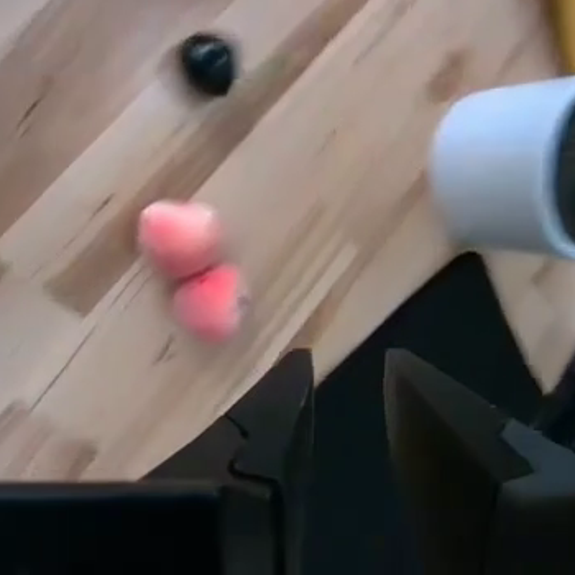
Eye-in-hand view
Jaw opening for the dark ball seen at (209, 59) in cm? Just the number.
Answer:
2.1
